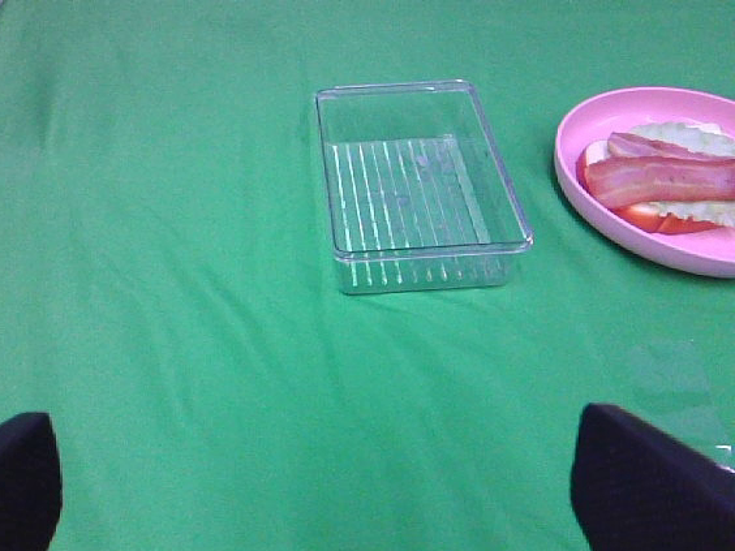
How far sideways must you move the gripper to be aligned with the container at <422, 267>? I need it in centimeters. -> Right: 8.2cm
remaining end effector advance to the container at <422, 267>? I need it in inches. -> ~13.1in
